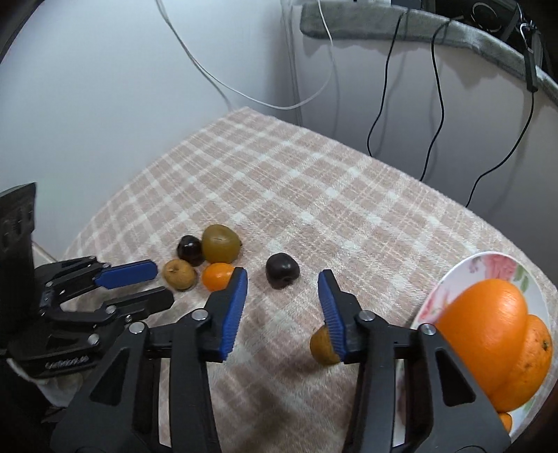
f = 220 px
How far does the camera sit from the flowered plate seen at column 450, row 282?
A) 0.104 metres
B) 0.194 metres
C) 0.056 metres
A
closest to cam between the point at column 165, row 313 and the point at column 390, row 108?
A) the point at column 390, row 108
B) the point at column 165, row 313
B
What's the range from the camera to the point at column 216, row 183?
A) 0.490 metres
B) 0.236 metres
B
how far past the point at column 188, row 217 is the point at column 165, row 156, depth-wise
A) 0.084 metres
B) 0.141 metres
A
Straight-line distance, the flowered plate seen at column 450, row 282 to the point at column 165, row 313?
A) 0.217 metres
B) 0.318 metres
A
